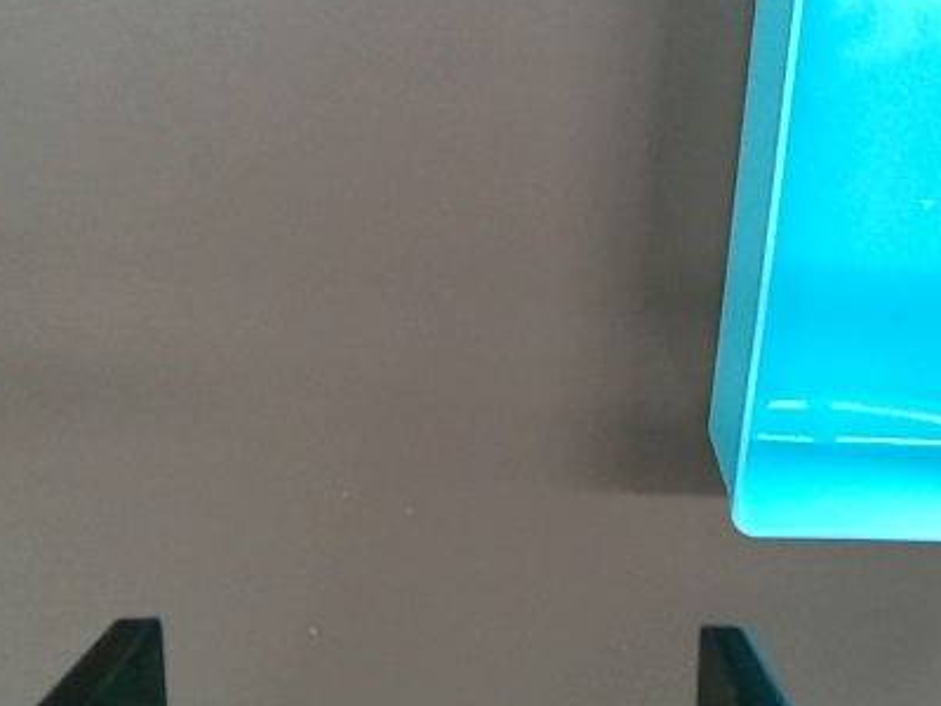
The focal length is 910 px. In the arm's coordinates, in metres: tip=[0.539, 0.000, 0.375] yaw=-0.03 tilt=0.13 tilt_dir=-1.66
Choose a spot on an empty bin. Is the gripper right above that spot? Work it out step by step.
Empty bin: pixel (756, 285)
Spot straight below the gripper: (478, 259)
Offset right in the picture ≈ 0.136 m
Offset up in the picture ≈ 0.002 m
Picture right, in the arm's axes = (cos(yaw), sin(yaw)) = (cos(-0.03), sin(-0.03)) = (1.000, -0.030)
Picture up, in the arm's axes = (-sin(yaw), cos(yaw)) = (0.030, 1.000)
Move = offset right × picture right + offset up × picture up = 0.136 × (1.000, -0.030) + 0.002 × (0.030, 1.000) = (0.136, -0.002) m
Goal = tip + move = (0.539, 0.000) + (0.136, -0.002) = (0.675, -0.002) m
Distance to move = √(0.136² + (-0.002)²) = 0.136 m
Lined up (within 0.02 m)? 0.136 ≥ 0.02, so no
